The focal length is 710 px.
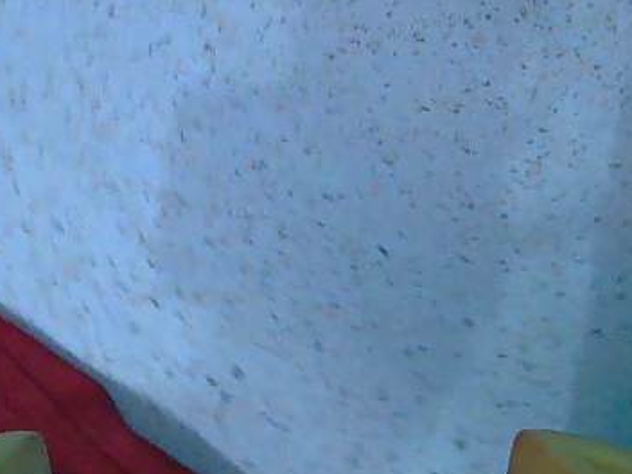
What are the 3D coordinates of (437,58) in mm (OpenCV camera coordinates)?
(51, -76, 300)

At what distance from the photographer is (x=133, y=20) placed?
0.933ft

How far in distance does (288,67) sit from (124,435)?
156 mm

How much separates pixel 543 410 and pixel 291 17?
7.22 inches

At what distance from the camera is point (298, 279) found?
254 mm

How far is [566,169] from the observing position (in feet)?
0.945

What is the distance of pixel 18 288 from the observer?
0.237m

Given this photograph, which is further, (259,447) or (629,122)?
(629,122)

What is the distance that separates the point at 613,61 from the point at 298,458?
21.7 centimetres

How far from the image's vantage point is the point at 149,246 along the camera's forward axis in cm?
24.9

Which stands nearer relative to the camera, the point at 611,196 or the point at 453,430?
the point at 453,430

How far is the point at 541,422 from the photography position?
9.77 inches

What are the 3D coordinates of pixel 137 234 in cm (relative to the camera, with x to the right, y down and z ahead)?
(-6.5, -0.1, 25.0)

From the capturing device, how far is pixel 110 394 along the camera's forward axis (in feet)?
0.750

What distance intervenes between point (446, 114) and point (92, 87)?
0.143 meters

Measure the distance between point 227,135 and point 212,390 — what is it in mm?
98

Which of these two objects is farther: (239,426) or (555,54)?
(555,54)

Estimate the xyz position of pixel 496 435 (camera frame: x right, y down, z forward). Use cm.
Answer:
(6.0, 6.7, 24.4)

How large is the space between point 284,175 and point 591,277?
0.399 ft

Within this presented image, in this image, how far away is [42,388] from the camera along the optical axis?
0.709 ft

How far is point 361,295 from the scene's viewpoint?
255 millimetres
